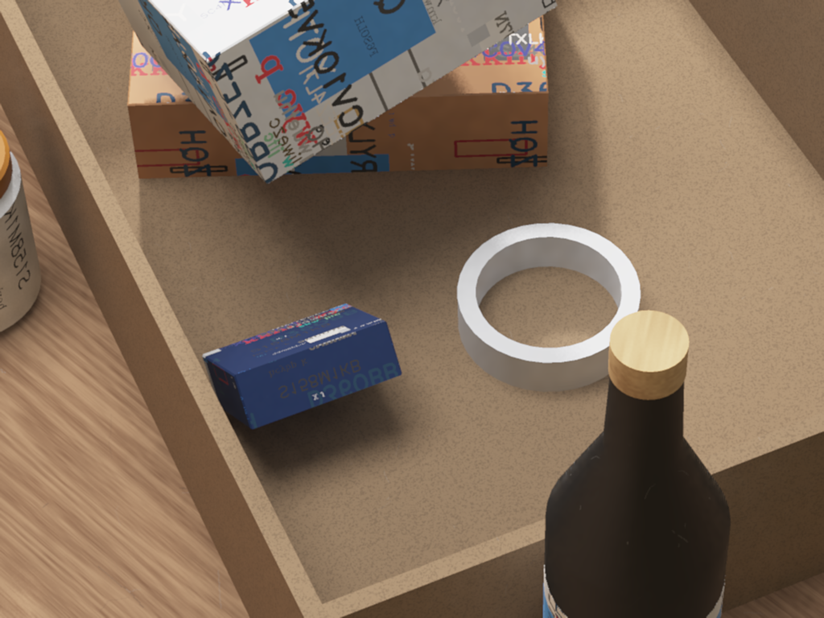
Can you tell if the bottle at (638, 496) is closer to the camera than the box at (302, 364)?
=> yep
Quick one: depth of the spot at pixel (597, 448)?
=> roughly 106 centimeters
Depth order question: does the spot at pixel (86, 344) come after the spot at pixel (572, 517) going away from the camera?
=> yep
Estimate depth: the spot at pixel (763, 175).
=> roughly 147 centimeters
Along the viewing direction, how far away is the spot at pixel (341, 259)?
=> roughly 144 centimeters
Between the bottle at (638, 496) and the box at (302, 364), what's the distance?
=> roughly 30 centimeters
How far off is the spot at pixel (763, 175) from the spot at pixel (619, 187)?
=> roughly 8 centimeters
